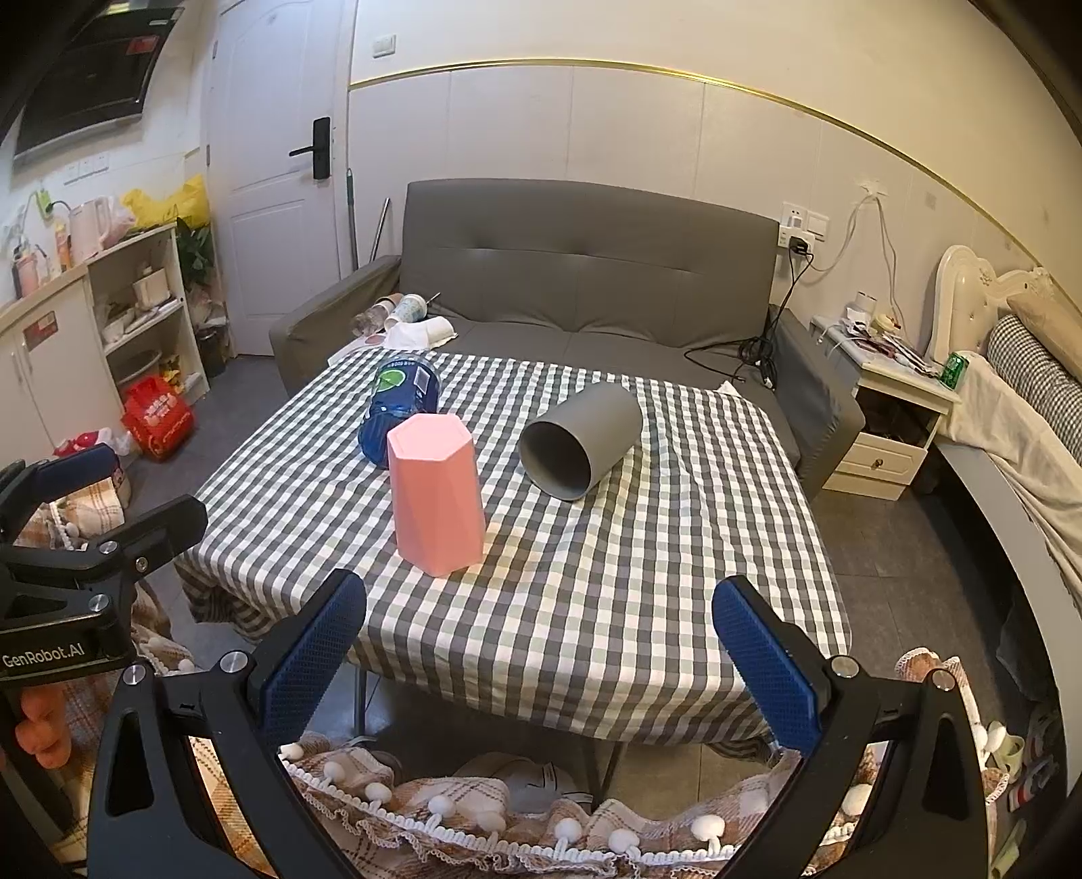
[request] What's the real length of the grey cup at pixel (587, 437), longest dimension?
[reply] 11.4 centimeters
[request] How wide is the grey cup at pixel (587, 437), for grasping purposes?
[reply] 6.6 centimeters
[request] Please identify which of the grey cup at pixel (587, 437) and the checked cloth at pixel (580, 627) is nearest the camera.
[reply] the checked cloth
